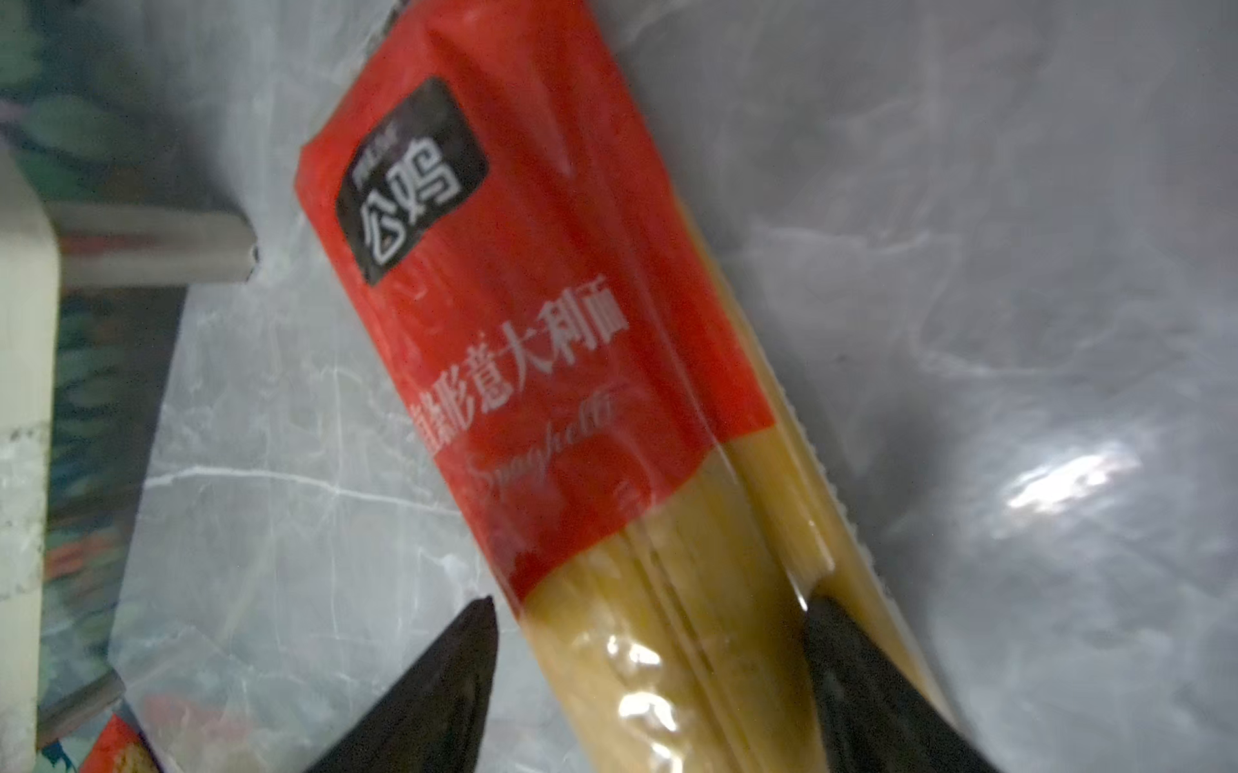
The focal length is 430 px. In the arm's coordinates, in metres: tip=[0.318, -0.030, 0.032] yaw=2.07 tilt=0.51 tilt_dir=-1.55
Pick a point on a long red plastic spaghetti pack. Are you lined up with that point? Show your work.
Long red plastic spaghetti pack: pixel (536, 301)
Where the gripper would land: (642, 619)
Offset right in the image: about -0.017 m
Offset up in the image: about 0.064 m
Image right, in the arm's axes = (cos(yaw), sin(yaw)) = (cos(2.07), sin(2.07)) = (-0.479, 0.878)
Image up, in the arm's axes = (-sin(yaw), cos(yaw)) = (-0.878, -0.479)
Move = offset right * image right + offset up * image up = -0.017 * (-0.479, 0.878) + 0.064 * (-0.878, -0.479) = (-0.048, -0.046) m
New position = tip + move = (0.318, -0.030) + (-0.048, -0.046) = (0.270, -0.076) m
Length of the move = sqrt((-0.048)^2 + (-0.046)^2) = 0.066 m
Lined up (within 0.02 m)? 0.066 >= 0.02, so no
